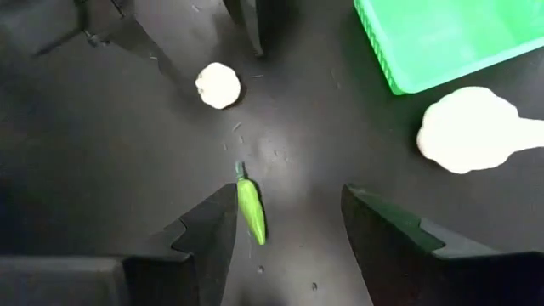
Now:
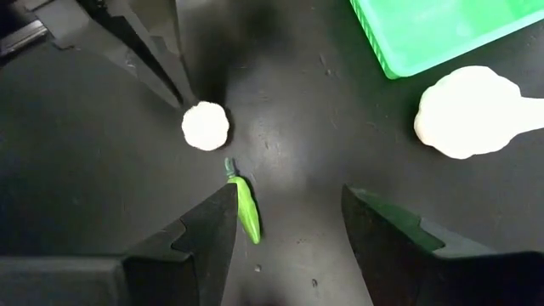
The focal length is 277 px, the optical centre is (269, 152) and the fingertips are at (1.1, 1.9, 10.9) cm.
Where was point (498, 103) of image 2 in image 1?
[496, 122]
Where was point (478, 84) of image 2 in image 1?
[478, 104]
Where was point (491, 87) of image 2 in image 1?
[490, 108]
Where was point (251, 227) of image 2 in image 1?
[257, 229]
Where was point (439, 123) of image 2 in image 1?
[442, 138]
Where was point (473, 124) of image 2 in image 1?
[473, 141]
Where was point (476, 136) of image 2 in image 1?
[475, 151]
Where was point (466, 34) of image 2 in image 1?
[469, 57]
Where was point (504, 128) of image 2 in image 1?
[501, 146]
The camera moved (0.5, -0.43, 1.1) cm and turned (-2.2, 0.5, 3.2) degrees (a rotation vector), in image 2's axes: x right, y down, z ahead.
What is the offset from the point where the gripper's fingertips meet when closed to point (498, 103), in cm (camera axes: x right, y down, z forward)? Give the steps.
In image 1: (496, 122)
Lens distortion: small
With the camera's turn undone = (496, 122) rotated by (2.2, -0.5, -3.2) degrees = (491, 99)
Disparity in x = 491 - 498 = -7 px, too small to triangulate
Estimated depth ≈ 16.2 cm
Right of the camera ≈ 13.6 cm
Down from the camera ≈ -2.9 cm
From the fingertips = (right, down, depth) - fingertips = (13.6, -2.9, 16.2) - (1.1, 1.9, 10.9) = (12.5, -4.8, 5.3) cm
Between the fingers? no
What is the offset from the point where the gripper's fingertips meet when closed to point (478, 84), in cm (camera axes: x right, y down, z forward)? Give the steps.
In image 1: (478, 104)
Lens distortion: small
With the camera's turn undone = (478, 104) rotated by (2.2, -0.5, -3.2) degrees = (473, 82)
Disparity in x = 473 - 478 = -5 px, too small to triangulate
Estimated depth ≈ 16.5 cm
Right of the camera ≈ 12.6 cm
Down from the camera ≈ -4.1 cm
From the fingertips = (right, down, depth) - fingertips = (12.6, -4.1, 16.5) - (1.1, 1.9, 10.9) = (11.5, -6.0, 5.6) cm
Between the fingers? no
